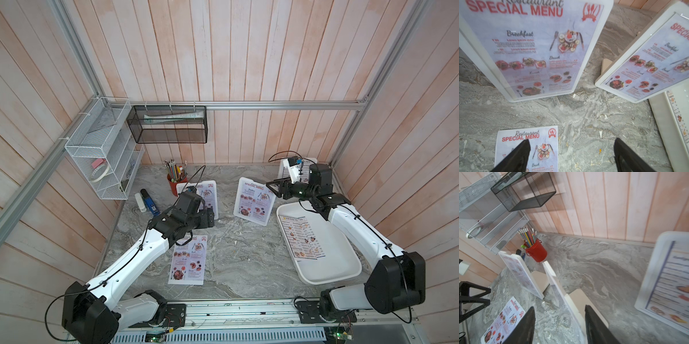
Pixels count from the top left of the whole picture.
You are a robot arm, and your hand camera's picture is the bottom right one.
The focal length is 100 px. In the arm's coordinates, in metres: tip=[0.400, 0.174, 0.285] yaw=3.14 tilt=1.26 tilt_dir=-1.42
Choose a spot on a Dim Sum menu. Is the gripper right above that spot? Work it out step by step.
Dim Sum menu: at (675, 283)
Going straight down, the gripper lands at: (601, 340)
Error right in the picture ≈ 0.174 m
Error up in the picture ≈ 0.068 m
Picture right, in the arm's axes = (cos(yaw), sin(yaw)) = (cos(3.14), sin(3.14)) = (-1.000, 0.002)
Picture up, in the arm's axes = (-sin(yaw), cos(yaw)) = (-0.002, -1.000)
Move = error right * picture right + error up * picture up = 0.174 * (-1.000, 0.002) + 0.068 * (-0.002, -1.000) = (-0.174, -0.068) m
Target = tip + move = (0.400, 0.174) + (-0.174, -0.068) = (0.226, 0.106) m
Distance to move = sqrt((-0.174)^2 + (-0.068)^2) = 0.187 m
Lined up (within 0.02 m)? 0.187 >= 0.02, so no
